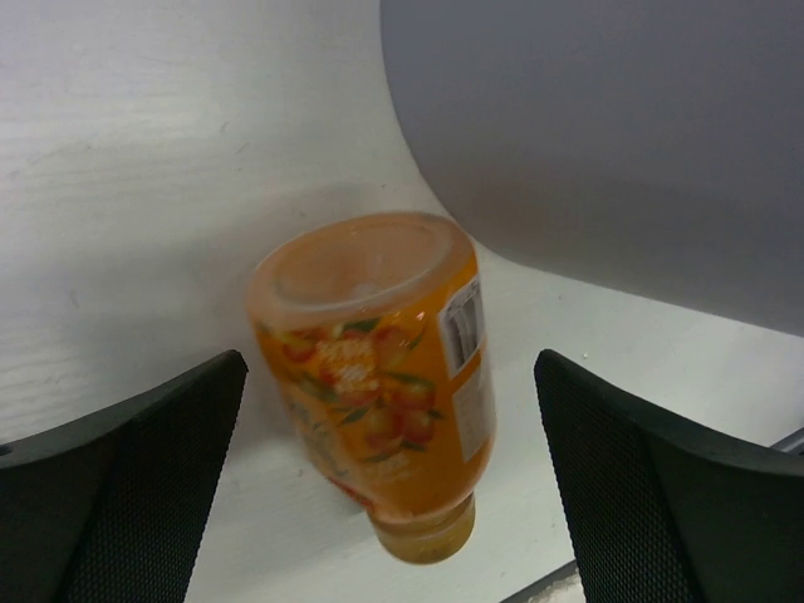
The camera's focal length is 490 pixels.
jaw tip to the orange bottle at (377, 377) distance: 3.5 centimeters
